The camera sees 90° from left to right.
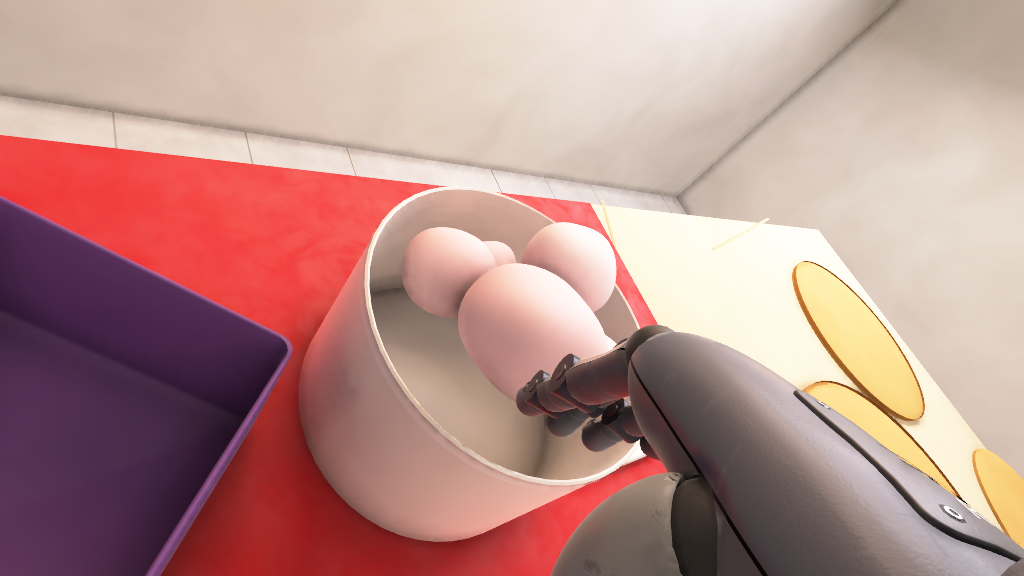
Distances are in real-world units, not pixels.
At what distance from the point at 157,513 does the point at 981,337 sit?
2.608 metres

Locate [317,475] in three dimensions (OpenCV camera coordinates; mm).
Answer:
(-142, 137, 374)

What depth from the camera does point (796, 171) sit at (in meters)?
2.443

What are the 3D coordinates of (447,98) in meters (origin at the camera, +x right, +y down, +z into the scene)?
(-0.209, -0.613, 1.653)

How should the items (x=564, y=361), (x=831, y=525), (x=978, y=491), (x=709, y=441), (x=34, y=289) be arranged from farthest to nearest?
(x=978, y=491)
(x=34, y=289)
(x=564, y=361)
(x=709, y=441)
(x=831, y=525)

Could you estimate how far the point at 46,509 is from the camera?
28.5 centimetres

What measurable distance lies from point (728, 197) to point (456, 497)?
2.725m

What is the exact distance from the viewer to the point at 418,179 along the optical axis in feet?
5.830

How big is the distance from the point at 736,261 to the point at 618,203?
1523mm

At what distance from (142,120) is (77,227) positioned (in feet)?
3.890

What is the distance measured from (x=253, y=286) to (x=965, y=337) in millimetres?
2541

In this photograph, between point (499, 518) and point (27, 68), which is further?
point (27, 68)

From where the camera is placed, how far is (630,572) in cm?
8.8

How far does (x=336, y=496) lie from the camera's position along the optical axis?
0.373 m

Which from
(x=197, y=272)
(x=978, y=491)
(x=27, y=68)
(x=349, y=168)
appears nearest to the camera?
(x=197, y=272)

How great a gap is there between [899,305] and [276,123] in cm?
247.5

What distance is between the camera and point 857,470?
0.078m

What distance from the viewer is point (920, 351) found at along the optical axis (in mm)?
2105

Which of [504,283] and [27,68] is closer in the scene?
[504,283]

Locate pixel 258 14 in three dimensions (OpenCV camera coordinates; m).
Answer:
(-0.600, -0.648, 1.210)

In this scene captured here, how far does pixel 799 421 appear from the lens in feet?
0.296

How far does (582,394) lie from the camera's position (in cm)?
16.8

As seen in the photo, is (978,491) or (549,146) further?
(549,146)
